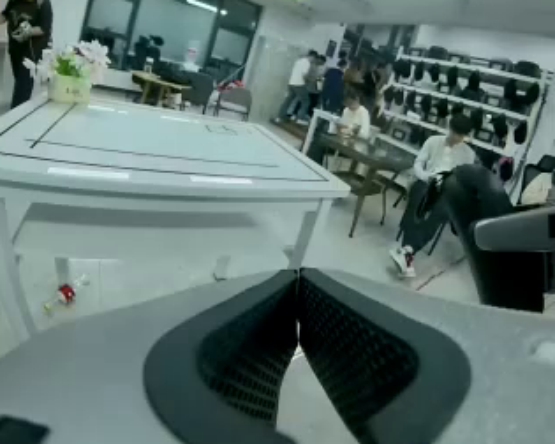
depth reading for pixel (383, 4): 330 cm
pixel (136, 154) depth (from camera): 50 cm
pixel (106, 295) depth (from camera): 112 cm
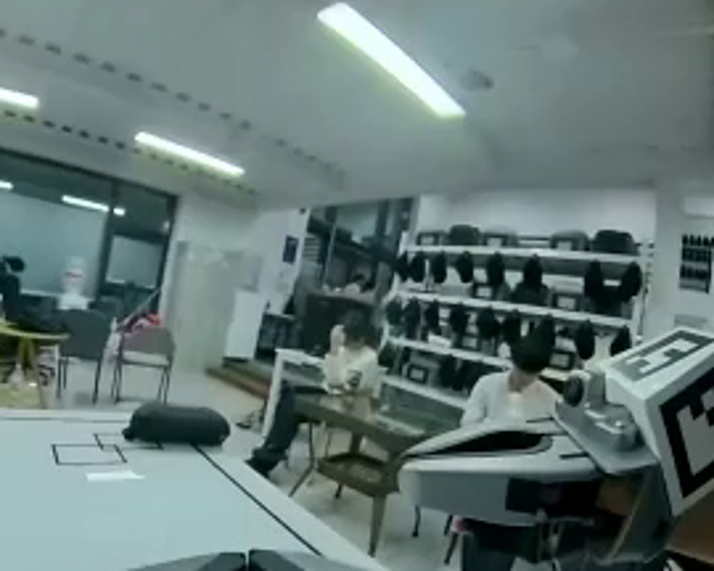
depth reading for pixel (548, 51): 223 cm
pixel (88, 437) depth (from camera): 48 cm
pixel (339, 228) depth (from camera): 530 cm
